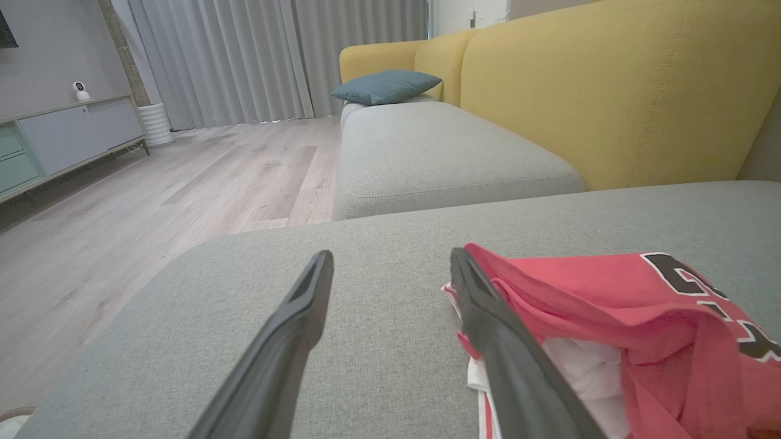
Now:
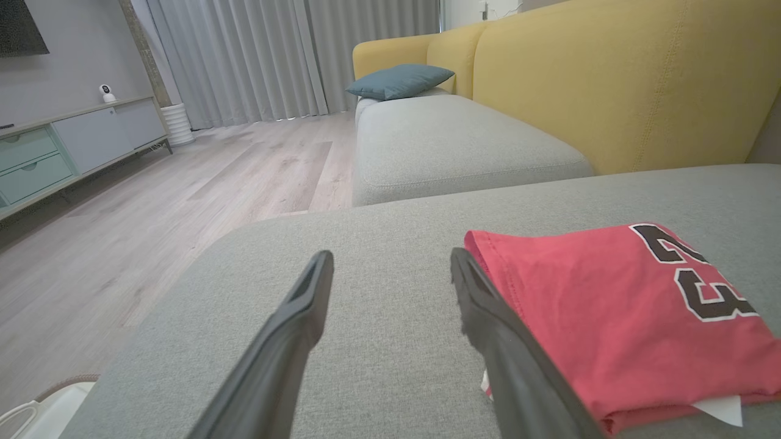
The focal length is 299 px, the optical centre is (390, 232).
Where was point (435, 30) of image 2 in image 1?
[423, 37]
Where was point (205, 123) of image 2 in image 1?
[186, 124]
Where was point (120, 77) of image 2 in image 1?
[95, 75]
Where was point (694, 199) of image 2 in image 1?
[697, 221]
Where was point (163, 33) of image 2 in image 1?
[143, 30]
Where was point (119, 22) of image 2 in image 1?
[97, 18]
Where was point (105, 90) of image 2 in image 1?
[79, 87]
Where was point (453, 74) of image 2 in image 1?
[440, 81]
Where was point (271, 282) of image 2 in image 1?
[227, 316]
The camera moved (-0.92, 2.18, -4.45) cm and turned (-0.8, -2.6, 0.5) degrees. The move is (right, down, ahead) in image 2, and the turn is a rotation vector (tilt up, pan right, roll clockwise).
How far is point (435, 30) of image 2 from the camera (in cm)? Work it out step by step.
Match in image 1: (423, 37)
Lens distortion: small
With the camera's turn undone = (423, 37) rotated by (0.8, 2.6, -0.5) degrees = (435, 29)
Shift in y = 29 - 30 = -1 px, too small to triangulate
Estimated depth: about 327.2 cm
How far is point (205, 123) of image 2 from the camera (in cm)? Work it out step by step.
Match in image 1: (186, 124)
Lens distortion: small
With the camera's turn undone = (186, 124) rotated by (0.8, 2.6, -0.5) degrees = (203, 124)
Shift in x = 203 - 205 = -2 px, too small to triangulate
Estimated depth: about 361.5 cm
